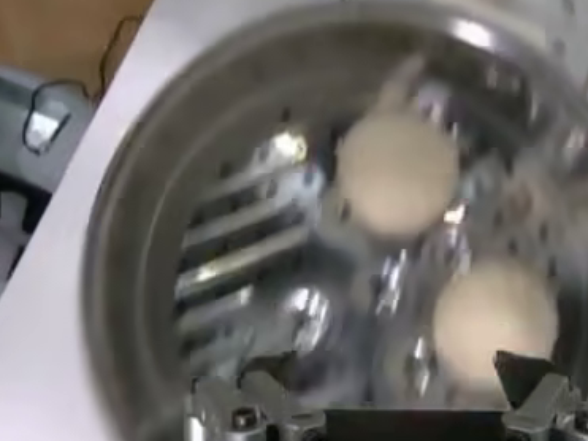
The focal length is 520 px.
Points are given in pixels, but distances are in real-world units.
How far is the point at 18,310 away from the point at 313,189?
294 millimetres

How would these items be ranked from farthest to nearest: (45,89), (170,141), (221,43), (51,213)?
(45,89) → (51,213) → (170,141) → (221,43)

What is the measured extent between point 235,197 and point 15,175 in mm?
793

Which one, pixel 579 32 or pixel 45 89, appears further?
pixel 45 89

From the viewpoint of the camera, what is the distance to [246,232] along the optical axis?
33.3 centimetres

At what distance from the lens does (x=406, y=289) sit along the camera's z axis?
0.32 m

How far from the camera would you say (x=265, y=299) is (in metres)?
0.32

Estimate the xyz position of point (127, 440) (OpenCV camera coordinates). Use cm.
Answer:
(-7.2, 9.6, 23.6)

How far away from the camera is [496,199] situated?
0.33 meters

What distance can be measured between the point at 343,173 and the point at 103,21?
117.2 centimetres

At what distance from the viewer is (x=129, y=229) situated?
0.961 feet

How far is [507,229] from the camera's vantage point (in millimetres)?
326

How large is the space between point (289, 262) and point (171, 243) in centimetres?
7.2

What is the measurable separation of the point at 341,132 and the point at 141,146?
5.08 inches

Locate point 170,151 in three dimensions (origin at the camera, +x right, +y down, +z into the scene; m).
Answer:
(-0.070, -0.039, 0.315)

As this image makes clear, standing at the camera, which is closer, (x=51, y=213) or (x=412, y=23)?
(x=412, y=23)

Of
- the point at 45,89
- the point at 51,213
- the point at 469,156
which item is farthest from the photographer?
the point at 45,89

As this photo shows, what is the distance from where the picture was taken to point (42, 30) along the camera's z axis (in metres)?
1.30

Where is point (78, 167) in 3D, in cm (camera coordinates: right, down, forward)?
(-19.0, -4.7, 50.2)

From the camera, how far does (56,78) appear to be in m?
1.27

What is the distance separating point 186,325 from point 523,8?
0.47m

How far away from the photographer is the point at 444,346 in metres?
0.29

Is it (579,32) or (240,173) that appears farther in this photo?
(579,32)
